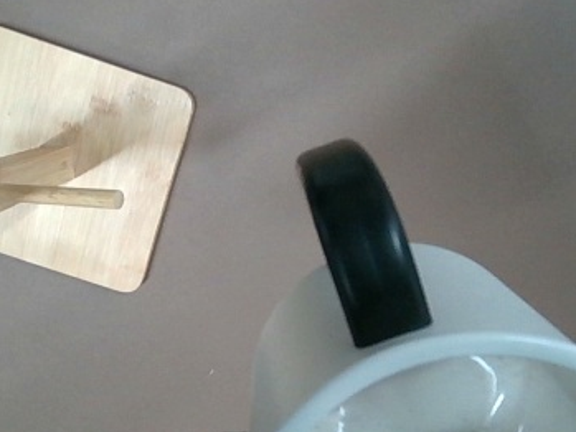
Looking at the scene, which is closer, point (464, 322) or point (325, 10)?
point (464, 322)

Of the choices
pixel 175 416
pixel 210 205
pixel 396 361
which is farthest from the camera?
pixel 175 416

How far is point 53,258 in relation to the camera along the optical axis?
0.486 meters

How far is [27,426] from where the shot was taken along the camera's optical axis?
52.7cm

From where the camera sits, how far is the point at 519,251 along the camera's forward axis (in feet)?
1.601

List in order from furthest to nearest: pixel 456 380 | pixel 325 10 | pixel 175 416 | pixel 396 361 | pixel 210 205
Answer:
pixel 175 416 > pixel 210 205 > pixel 325 10 > pixel 456 380 > pixel 396 361

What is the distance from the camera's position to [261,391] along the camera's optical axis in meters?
0.153

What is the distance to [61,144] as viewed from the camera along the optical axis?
46.6 centimetres

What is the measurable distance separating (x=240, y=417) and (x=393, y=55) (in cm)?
31.0

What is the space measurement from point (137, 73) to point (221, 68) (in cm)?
5.9

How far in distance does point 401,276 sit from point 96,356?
447mm

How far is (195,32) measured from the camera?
0.460 metres

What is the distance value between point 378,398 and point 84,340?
36.8cm

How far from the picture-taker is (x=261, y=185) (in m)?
0.482

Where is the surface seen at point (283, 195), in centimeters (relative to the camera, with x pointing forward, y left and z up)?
(48.3, 0.4, 1.5)

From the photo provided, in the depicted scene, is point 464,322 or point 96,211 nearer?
point 464,322

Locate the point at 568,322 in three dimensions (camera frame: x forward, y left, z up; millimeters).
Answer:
(499, -222, -84)

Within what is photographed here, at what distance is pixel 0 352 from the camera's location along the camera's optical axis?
515 millimetres

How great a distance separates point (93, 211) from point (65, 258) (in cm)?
4.4

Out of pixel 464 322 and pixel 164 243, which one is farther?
pixel 164 243

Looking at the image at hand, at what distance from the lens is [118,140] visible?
1.529ft

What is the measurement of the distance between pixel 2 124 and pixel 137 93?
102 millimetres

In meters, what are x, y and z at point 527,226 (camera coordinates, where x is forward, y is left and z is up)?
(0.484, -0.182, -0.009)
